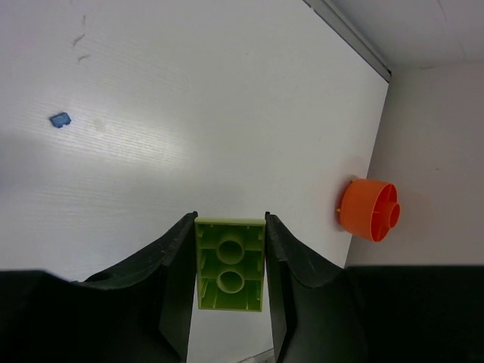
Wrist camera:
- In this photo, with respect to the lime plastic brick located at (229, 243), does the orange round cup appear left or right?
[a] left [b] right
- b
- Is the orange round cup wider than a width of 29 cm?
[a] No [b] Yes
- a
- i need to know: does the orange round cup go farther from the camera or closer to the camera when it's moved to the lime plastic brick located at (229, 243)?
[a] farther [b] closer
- b
